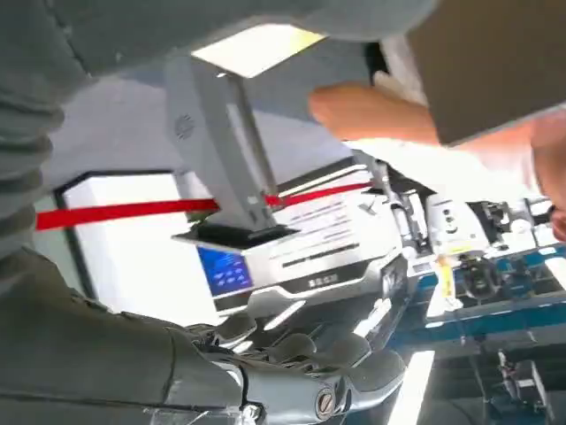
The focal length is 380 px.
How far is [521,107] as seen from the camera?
231 millimetres

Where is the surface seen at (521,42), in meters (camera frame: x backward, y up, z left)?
(-0.240, 0.110, -0.154)

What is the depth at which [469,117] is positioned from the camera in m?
0.249

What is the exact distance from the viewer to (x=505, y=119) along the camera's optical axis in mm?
235

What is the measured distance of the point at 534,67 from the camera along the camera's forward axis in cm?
23.2

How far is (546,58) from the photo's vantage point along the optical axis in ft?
0.752

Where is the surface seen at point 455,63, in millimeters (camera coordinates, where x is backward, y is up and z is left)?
(-263, 105, -121)

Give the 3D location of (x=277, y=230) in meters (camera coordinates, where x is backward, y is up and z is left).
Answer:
(-2.012, -0.095, 0.028)

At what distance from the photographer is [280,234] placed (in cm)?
201.8

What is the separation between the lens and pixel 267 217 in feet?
6.534

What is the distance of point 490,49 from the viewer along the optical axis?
251 millimetres

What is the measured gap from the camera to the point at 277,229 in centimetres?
201.4
